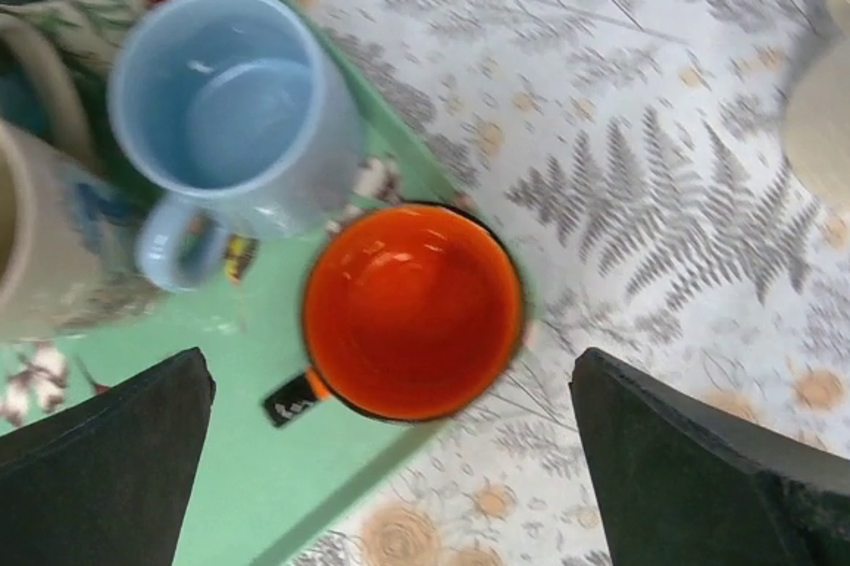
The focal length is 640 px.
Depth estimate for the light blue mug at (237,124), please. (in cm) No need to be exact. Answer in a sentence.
The light blue mug at (237,124) sits 34 cm from the camera.

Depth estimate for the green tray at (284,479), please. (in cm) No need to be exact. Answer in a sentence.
The green tray at (284,479) sits 34 cm from the camera.

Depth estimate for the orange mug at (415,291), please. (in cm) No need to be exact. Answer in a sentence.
The orange mug at (415,291) sits 33 cm from the camera.

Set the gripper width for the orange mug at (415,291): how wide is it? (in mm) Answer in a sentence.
The orange mug at (415,291) is roughly 88 mm across.

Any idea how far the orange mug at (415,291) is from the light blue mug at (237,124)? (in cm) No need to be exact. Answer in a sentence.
The distance separating the orange mug at (415,291) and the light blue mug at (237,124) is roughly 13 cm.

